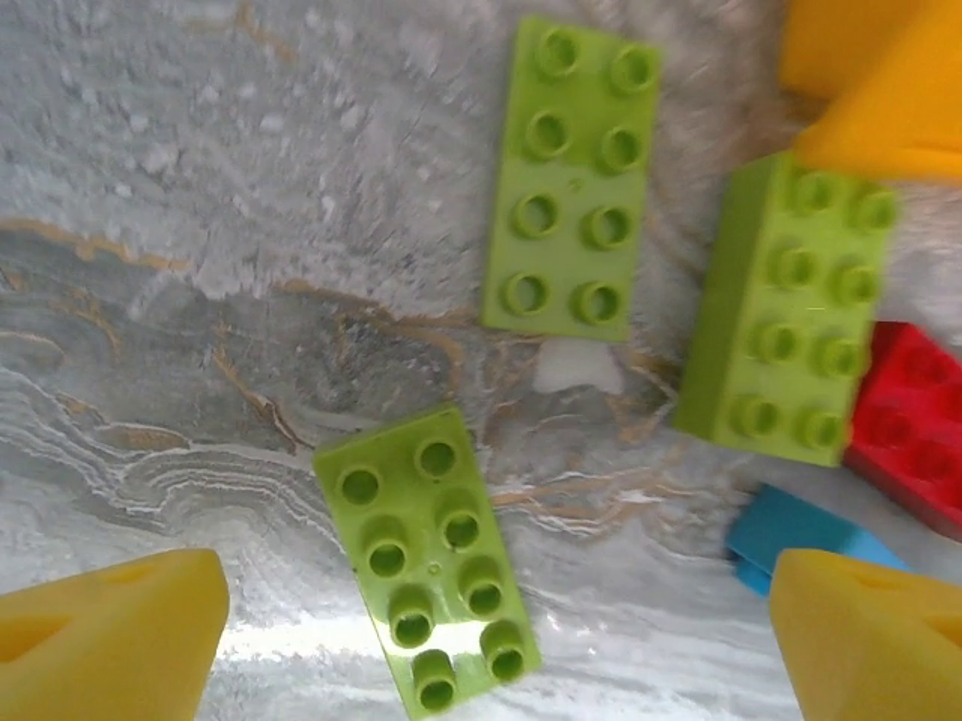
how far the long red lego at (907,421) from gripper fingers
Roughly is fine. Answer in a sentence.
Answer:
The straight-line distance between the gripper tips and the long red lego at (907,421) is 10 centimeters.
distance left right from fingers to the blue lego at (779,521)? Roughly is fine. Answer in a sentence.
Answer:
The lateral move that lines the hand up with the blue lego at (779,521) is 7 centimeters to the right.
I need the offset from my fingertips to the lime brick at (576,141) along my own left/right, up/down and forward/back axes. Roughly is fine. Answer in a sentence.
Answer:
Measured from the fingertips in the gripper frame, the lime brick at (576,141) lies 2 centimeters to the right, 6 centimeters up and 6 centimeters forward.
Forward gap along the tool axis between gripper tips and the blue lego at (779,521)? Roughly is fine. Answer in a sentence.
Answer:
Only counting the approach direction, the blue lego at (779,521) is forward of the fingertip plane by 4 centimeters.
